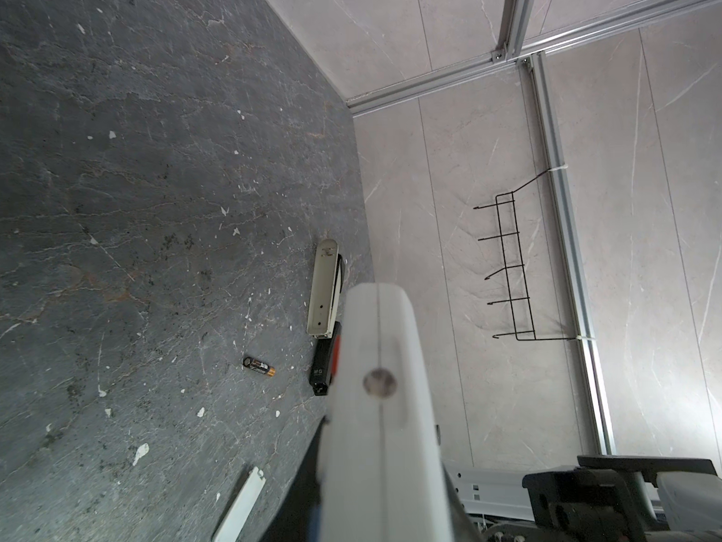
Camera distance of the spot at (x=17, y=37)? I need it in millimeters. Roughly 187 mm.
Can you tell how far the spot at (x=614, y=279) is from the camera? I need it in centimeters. Roughly 69 cm.
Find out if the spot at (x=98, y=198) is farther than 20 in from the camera No.
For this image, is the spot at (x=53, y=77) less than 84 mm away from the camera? No.
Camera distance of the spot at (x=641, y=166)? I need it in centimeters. Roughly 66 cm.
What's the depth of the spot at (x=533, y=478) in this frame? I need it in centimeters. Roughly 17 cm.
